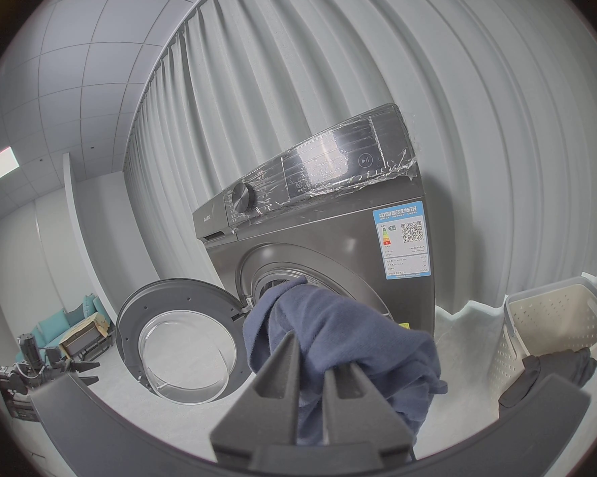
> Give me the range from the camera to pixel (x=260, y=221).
34 centimetres
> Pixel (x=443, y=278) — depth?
66 centimetres
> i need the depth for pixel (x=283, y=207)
29 centimetres
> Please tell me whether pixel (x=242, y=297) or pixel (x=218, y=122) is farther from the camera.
pixel (x=218, y=122)
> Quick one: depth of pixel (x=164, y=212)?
185 centimetres
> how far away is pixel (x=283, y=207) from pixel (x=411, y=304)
27 centimetres
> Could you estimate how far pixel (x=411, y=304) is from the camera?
24 centimetres
